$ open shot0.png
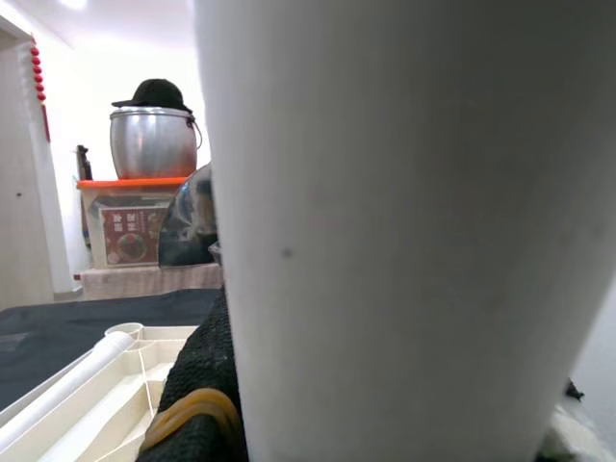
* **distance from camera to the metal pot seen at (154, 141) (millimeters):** 1081
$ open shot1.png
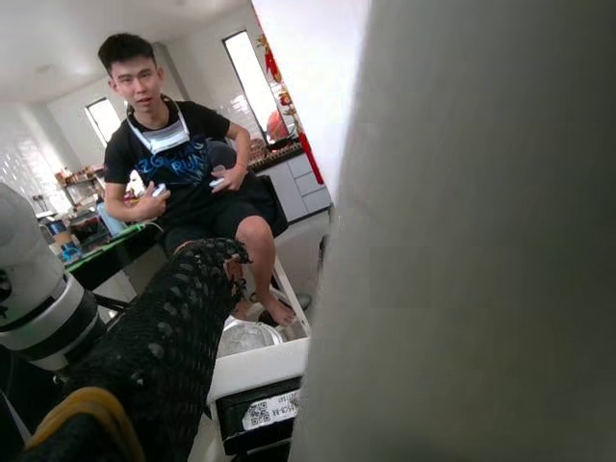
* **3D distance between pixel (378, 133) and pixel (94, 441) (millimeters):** 77
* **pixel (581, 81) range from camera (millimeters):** 40
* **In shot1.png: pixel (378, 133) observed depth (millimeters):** 50
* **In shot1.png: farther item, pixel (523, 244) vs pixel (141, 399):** pixel (141, 399)
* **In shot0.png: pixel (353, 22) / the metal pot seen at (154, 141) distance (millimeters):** 1148
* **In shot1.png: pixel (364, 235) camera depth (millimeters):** 49
